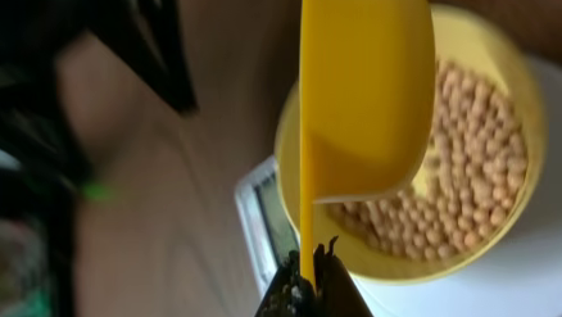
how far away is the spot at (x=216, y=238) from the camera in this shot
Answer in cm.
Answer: 34.2
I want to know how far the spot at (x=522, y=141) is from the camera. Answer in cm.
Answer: 17.3
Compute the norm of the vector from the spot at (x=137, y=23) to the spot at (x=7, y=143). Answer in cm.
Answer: 10.9
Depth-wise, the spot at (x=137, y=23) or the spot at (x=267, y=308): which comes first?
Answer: spot at (x=267, y=308)
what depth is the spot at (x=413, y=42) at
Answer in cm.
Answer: 10.0
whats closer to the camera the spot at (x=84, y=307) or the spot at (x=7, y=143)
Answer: spot at (x=7, y=143)
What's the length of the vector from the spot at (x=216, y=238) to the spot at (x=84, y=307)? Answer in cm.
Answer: 19.4
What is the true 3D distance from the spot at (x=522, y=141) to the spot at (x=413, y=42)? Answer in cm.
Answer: 10.3
